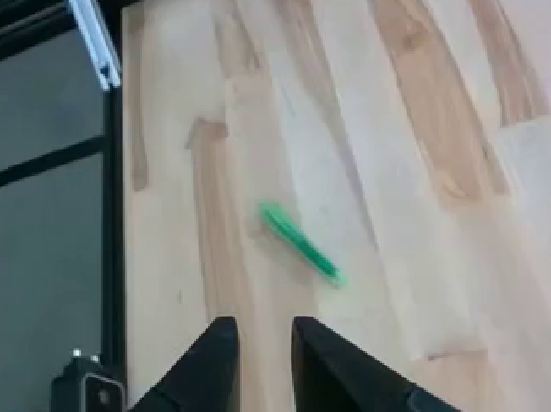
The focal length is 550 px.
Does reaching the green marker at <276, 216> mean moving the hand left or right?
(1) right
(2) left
1
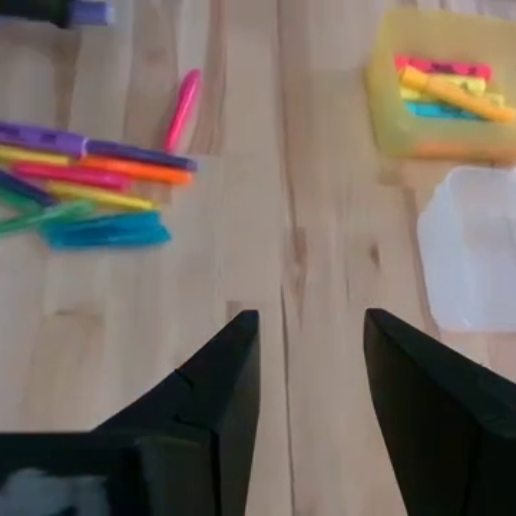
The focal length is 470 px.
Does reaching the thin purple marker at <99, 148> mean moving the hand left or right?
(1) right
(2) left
2
